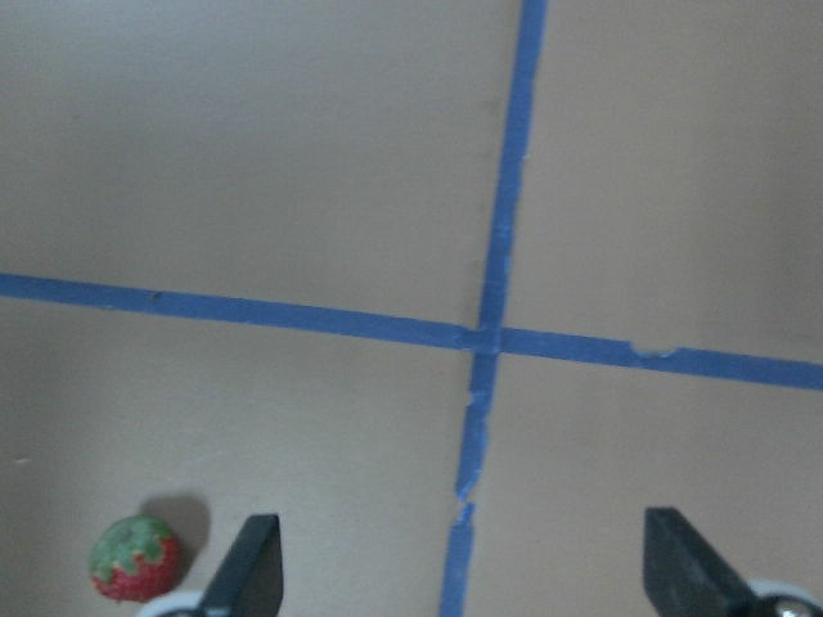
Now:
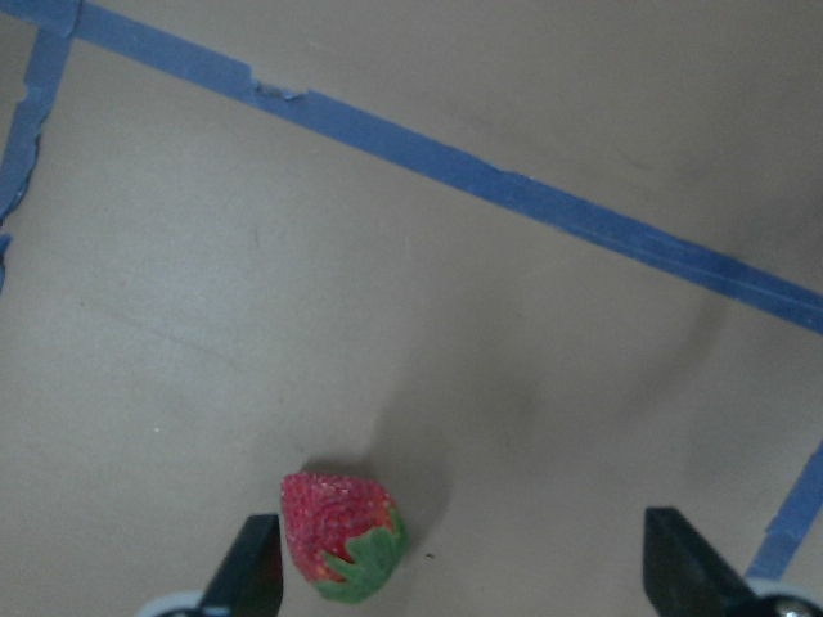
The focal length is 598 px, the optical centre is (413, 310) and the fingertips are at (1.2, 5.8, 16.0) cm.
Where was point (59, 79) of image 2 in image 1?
[494, 383]
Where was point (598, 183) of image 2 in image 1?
out of view
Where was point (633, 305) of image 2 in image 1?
out of view
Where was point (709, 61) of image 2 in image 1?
out of view
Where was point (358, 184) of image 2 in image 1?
[729, 404]
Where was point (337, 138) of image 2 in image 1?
[707, 375]
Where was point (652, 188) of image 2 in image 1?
out of view
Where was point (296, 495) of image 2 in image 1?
out of view
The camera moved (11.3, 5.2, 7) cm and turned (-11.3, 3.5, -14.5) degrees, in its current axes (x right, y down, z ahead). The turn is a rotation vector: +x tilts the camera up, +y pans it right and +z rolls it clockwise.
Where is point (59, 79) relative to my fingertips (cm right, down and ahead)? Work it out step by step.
Match in image 1: (494, 383)
Lens distortion: small
With the camera's turn undone = (494, 383) rotated by (11.3, -3.5, 14.5) degrees = (451, 279)
Parallax in x = 451 - 59 = 392 px
Pixels from centre = 451 - 413 = 38 px
Depth = (focal length * move right - pixels from centre * move ahead) / parallax = (598 * 11.3 - 38 * 7) / 392 = (6757.4 - 266) / 392 = 6491.4 / 392 = 16.6 cm
Right of the camera = (x - centre x) * depth / focal length = (59 - 413) * 16.6 / 598 = -9.8 cm
Down from the camera = (y - centre y) * depth / focal length = (79 - 310) * 16.6 / 598 = -6.4 cm
Offset = (right, down, depth) - fingertips = (-9.8, -6.4, 16.6) - (1.2, 5.8, 16.0) = (-11.0, -12.2, 0.6) cm
If I closed now, would that point be between the fingertips? no
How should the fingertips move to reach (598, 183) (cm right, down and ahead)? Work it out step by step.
Match in image 1: out of view, so can't triangulate
Depth ≈ 16.1 cm
Right of the camera = (x - centre x) * depth / focal length = (598 - 413) * 16.1 / 598 = 5.0 cm
Down from the camera = (y - centre y) * depth / focal length = (183 - 310) * 16.1 / 598 = -3.4 cm
Offset = (right, down, depth) - fingertips = (5.0, -3.4, 16.1) - (1.2, 5.8, 16.0) = (3.8, -9.2, 0.1) cm
If I closed now, would that point be between the fingertips? no
